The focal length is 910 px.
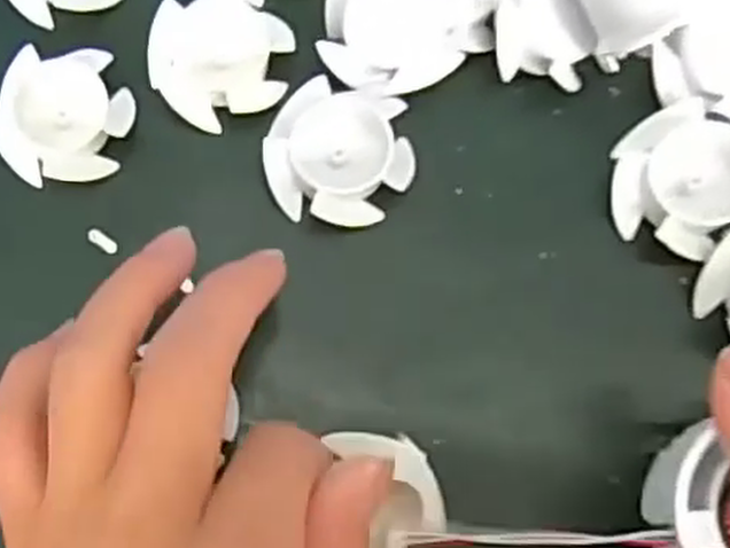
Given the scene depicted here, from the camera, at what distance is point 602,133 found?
0.938 feet

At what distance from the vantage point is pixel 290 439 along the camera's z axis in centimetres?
20.7

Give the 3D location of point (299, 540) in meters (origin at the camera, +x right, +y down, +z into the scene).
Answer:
(-0.014, 0.056, 0.187)

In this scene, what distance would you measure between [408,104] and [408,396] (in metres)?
0.081

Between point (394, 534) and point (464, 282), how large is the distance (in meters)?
0.085

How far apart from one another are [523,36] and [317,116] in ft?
0.195

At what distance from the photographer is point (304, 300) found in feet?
0.862

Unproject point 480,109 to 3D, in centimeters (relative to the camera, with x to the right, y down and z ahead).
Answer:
(3.0, -4.6, 28.0)

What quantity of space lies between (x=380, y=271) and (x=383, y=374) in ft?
0.099

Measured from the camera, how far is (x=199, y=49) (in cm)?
26.9

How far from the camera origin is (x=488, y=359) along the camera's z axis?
0.268 m

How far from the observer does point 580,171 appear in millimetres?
283

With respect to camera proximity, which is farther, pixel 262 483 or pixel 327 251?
pixel 327 251

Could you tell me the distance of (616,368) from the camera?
27.0 cm

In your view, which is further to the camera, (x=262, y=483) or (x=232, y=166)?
(x=232, y=166)

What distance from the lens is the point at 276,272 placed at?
0.752 ft

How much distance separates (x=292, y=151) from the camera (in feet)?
0.864

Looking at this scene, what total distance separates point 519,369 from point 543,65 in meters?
0.084

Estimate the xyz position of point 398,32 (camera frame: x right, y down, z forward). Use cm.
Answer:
(0.7, -6.6, 26.9)

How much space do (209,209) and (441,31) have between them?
0.080 metres

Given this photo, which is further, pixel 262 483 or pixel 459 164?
pixel 459 164
